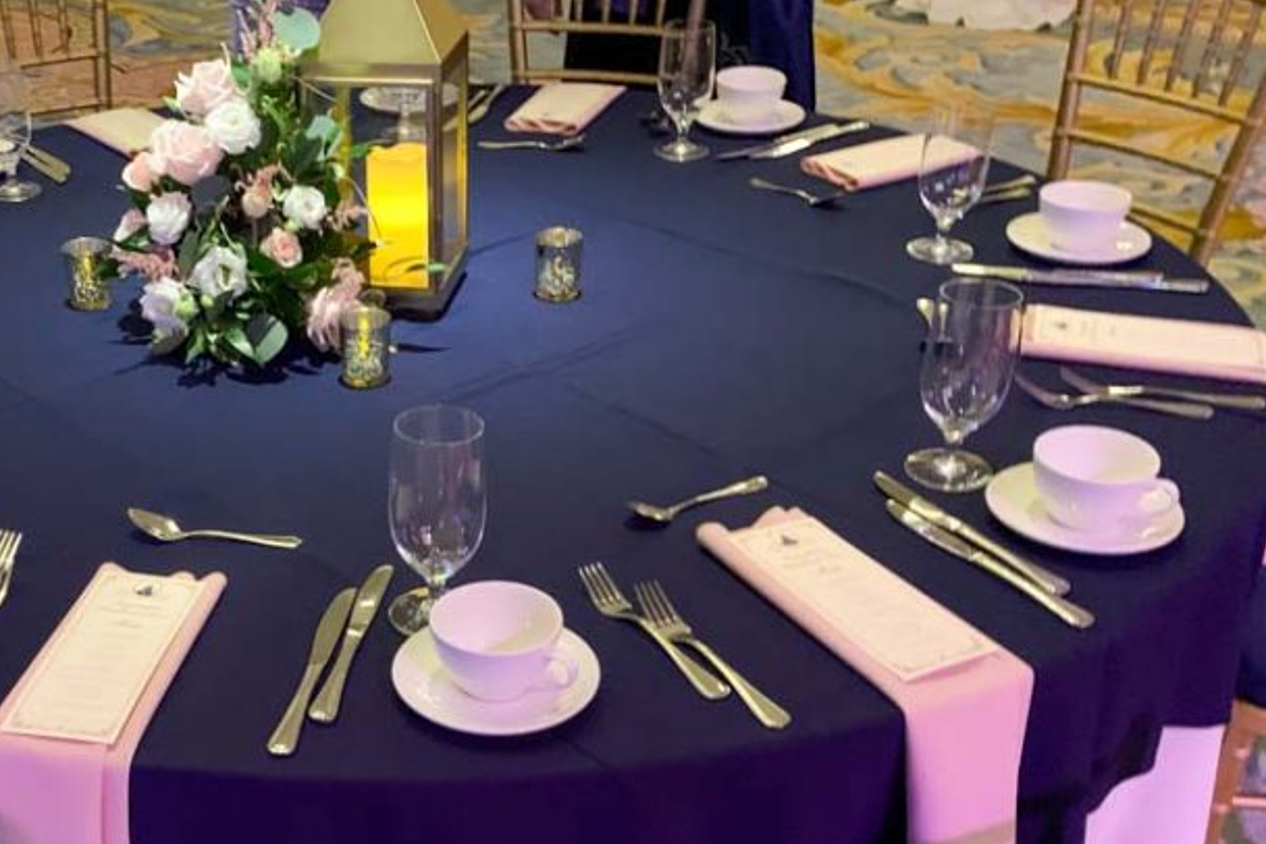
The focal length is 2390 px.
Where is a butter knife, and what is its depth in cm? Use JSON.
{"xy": [992, 568], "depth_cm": 183.4}
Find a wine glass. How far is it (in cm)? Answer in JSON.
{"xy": [435, 502], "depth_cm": 176.4}
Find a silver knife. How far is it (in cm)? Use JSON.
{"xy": [1082, 277], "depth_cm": 229.4}
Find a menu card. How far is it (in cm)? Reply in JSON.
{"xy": [861, 597], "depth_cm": 179.2}
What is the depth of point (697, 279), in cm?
233.0
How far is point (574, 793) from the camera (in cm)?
165.7
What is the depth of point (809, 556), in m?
1.838
